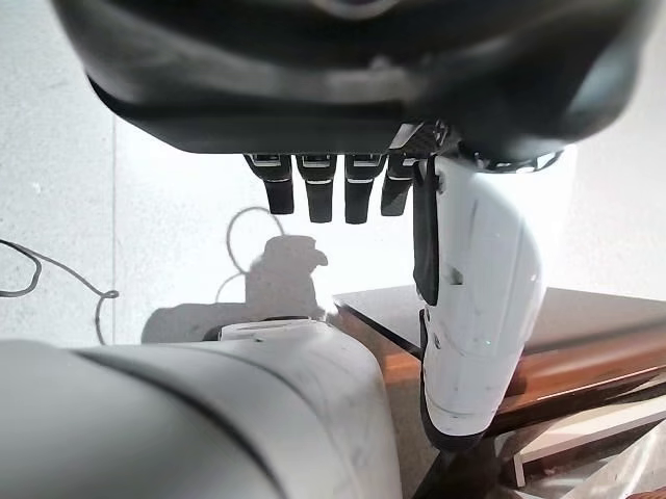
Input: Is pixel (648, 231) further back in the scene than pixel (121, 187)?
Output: Yes
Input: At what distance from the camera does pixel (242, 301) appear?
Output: Looking through the camera, pixel (242, 301) is about 0.531 m away.
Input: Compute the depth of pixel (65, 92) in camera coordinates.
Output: In camera coordinates, pixel (65, 92) has a depth of 0.540 m.
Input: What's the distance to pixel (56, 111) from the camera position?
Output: From the viewpoint of this photo, pixel (56, 111) is 0.531 m away.
